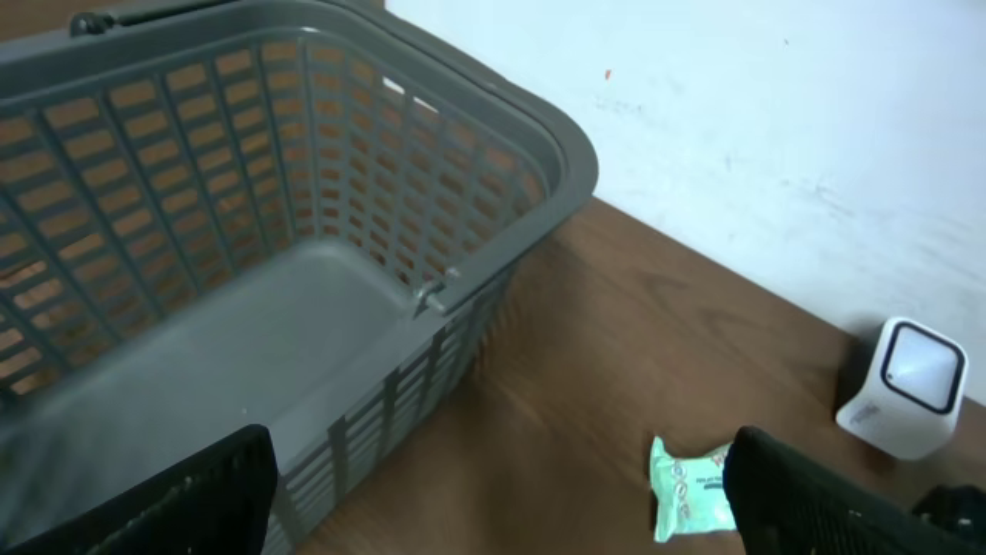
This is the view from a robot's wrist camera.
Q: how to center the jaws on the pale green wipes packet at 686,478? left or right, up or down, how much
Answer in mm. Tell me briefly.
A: I'd say 165 millimeters to the right and 274 millimeters down.
